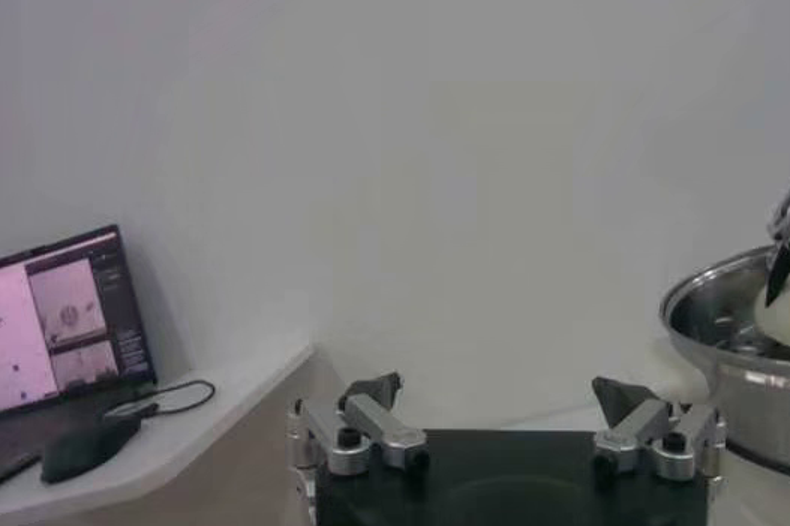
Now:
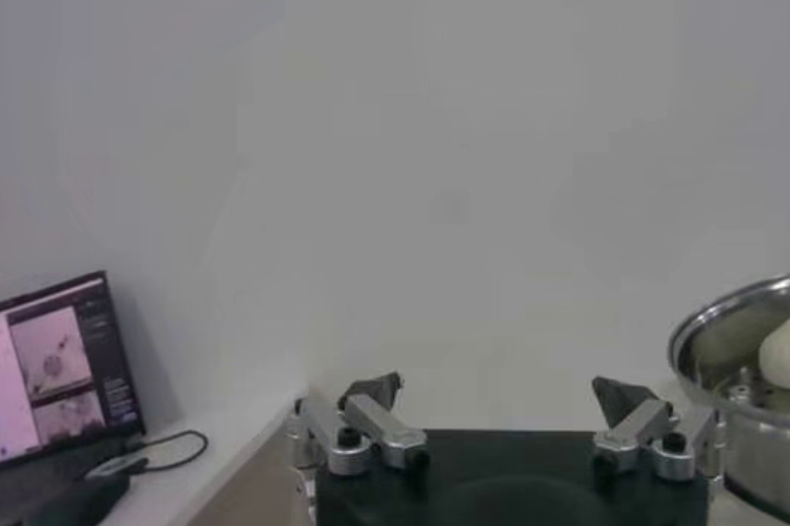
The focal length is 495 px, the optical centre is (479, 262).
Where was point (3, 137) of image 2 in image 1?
[20, 90]
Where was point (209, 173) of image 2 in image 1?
[219, 131]
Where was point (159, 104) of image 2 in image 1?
[171, 61]
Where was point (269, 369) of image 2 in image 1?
[275, 326]
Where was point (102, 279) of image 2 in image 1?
[115, 233]
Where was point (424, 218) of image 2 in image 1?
[430, 181]
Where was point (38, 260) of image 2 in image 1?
[54, 213]
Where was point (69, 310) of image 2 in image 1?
[84, 263]
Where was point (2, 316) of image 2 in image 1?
[20, 267]
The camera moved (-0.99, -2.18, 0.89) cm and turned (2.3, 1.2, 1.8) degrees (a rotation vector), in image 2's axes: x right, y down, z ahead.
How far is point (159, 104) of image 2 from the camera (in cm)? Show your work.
Same point in image 1: (171, 61)
Lens distortion: small
With the camera's turn undone = (171, 61) rotated by (-2.3, -1.2, -1.8) degrees = (155, 91)
Shift in y = 91 - 104 = -13 px
Pixels from centre = 91 - 262 = -171 px
Depth = (focal length * move down - pixels from centre * move ahead) / shift = (495 * (-2.18) - (-171) * 0.89) / (-13) = (-1079.1 - (-152.19)) / (-13) = -926.91 / (-13) = 71.3 cm
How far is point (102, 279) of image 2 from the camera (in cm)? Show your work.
Same point in image 1: (115, 233)
Lens distortion: small
With the camera's turn undone = (115, 233) rotated by (-2.3, -1.2, -1.8) degrees = (99, 264)
Shift in y = 264 - 279 = -15 px
Pixels from centre = 264 - 262 = 2 px
Depth = (focal length * move down - pixels from centre * move ahead) / shift = (495 * (-2.18) - 2 * 0.89) / (-15) = (-1079.1 - 1.78) / (-15) = -1080.88 / (-15) = 72.1 cm
